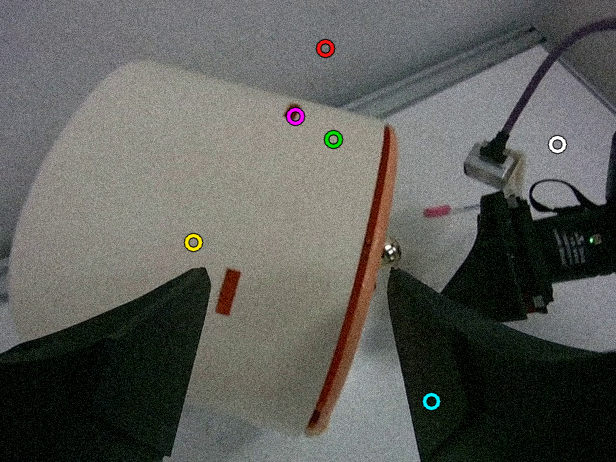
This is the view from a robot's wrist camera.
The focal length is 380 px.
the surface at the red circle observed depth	0.466 m
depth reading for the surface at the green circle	0.209 m
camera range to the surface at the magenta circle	0.217 m
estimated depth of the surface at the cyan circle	0.098 m
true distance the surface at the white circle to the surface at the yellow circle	0.593 m
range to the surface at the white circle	0.566 m
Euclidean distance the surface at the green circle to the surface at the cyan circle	0.148 m
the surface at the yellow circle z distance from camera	0.181 m
